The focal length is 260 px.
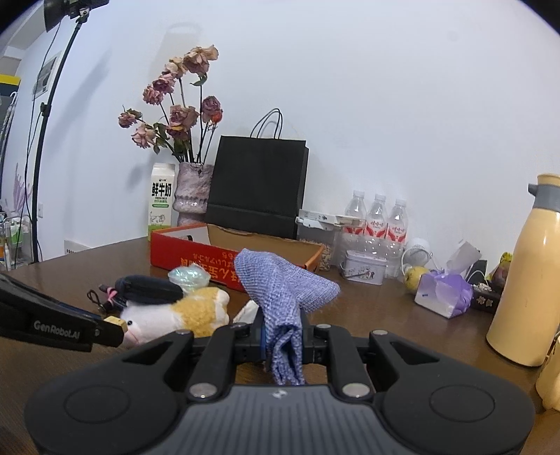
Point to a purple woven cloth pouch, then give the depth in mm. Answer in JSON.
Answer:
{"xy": [280, 291], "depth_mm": 126}

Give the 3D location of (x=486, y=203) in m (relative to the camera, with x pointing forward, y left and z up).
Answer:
(0.621, -0.650, 0.156)

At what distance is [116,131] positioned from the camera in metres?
0.870

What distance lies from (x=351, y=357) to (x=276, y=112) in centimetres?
80.4

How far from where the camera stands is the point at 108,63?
82.3 cm

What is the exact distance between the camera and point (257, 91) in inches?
28.53

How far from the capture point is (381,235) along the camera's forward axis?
2.214 ft

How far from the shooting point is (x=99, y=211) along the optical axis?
0.958 m

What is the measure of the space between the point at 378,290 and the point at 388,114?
1.693 feet

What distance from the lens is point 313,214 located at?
2.155ft

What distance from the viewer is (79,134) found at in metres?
0.924

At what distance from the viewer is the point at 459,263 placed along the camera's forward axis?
1.545ft

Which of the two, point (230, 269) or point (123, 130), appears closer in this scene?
point (230, 269)

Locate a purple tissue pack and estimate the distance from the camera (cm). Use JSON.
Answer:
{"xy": [445, 292], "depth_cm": 45.4}

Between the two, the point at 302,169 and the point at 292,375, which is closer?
the point at 292,375

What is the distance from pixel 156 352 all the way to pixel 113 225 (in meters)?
1.114

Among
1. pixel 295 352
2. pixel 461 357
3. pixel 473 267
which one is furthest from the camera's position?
pixel 473 267

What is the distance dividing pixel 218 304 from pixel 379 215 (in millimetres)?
579

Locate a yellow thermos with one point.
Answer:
[525,273]

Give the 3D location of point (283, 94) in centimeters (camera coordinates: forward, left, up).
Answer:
(71.0, -0.7, 49.6)
